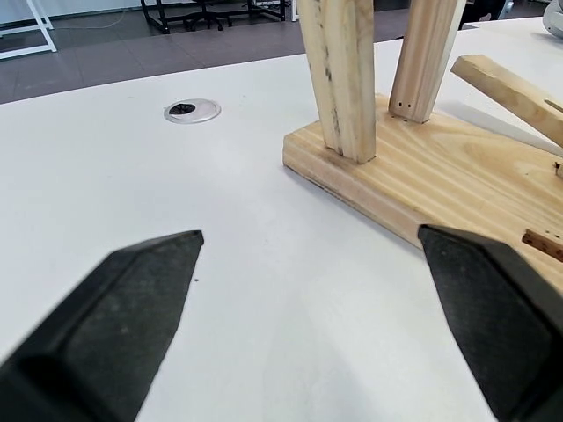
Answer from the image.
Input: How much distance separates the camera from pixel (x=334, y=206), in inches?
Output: 8.5
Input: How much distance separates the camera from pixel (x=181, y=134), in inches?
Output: 11.2
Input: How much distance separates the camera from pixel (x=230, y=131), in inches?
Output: 11.6
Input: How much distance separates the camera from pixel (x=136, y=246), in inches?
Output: 2.7
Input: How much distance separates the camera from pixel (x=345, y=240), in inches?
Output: 7.5
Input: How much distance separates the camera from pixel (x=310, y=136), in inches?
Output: 9.1
